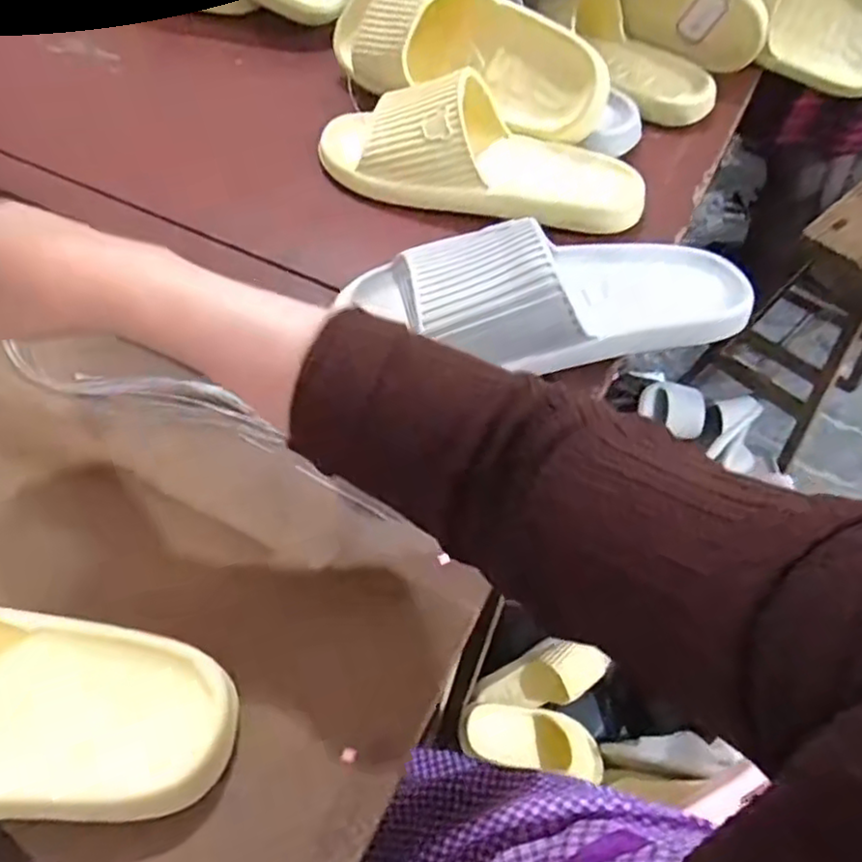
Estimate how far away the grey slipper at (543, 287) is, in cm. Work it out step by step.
Edge pixels: (371, 271), (736, 334)
Real size parallel to the image plane ≈ 22.7 cm
Size in pixels = √((736 - 371)² + (334 - 271)²) = 370 px
Focal length ≈ 690 px
Depth = focal length · real size / size in pixels = 690 · 22.7 / 370 = 42.3 cm
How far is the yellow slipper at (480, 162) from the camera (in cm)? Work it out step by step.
Edge pixels: (319, 137), (645, 184)
Real size parallel to the image plane ≈ 25.0 cm
Size in pixels = √((645 - 319)² + (184 - 137)²) = 329 px
Depth = focal length · real size / size in pixels = 690 · 25.0 / 329 = 52.4 cm
